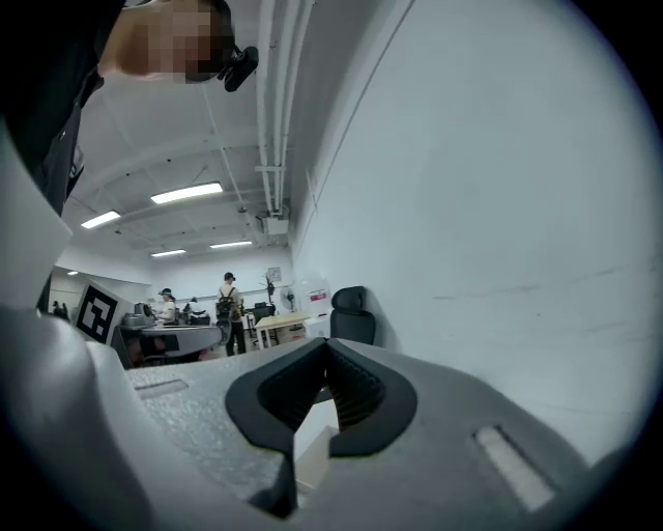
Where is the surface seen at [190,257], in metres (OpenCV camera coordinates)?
(-4.355, -0.137, 4.033)

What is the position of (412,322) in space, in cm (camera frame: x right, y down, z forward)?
(36.0, 25.3, 59.2)

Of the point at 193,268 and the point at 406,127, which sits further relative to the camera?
the point at 193,268

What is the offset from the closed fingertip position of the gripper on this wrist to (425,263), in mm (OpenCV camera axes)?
(359, -46, 407)

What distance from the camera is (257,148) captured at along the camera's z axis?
2.15 m

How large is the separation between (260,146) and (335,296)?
166.6 cm

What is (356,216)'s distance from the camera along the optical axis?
92.9 cm

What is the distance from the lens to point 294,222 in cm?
354.8

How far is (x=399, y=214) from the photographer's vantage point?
0.60 metres

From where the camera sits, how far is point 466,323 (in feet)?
1.21

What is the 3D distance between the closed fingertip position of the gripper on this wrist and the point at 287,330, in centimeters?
521.0

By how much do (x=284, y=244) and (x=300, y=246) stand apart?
88.71 inches

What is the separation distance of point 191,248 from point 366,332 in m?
5.63

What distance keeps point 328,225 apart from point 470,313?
4.129 ft

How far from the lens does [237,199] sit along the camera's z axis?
3092 mm

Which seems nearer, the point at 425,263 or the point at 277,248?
the point at 425,263

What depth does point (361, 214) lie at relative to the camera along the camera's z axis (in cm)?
88.5

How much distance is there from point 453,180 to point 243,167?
3.17 meters

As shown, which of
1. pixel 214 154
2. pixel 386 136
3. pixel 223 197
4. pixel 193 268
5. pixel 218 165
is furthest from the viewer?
pixel 193 268

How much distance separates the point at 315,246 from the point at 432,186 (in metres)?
1.67

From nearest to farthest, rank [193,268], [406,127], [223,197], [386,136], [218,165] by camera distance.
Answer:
[406,127] < [386,136] < [218,165] < [223,197] < [193,268]

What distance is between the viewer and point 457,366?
1.250 feet

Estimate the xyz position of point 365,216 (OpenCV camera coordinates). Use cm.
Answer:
(20.9, -25.6, 84.4)

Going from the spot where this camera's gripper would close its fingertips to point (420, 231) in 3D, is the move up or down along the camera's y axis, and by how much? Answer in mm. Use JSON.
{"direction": "up", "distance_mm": 163}

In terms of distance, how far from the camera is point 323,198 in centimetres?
147.3

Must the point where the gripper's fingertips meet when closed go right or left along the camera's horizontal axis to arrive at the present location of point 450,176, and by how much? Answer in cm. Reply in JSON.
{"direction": "right", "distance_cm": 37.2}
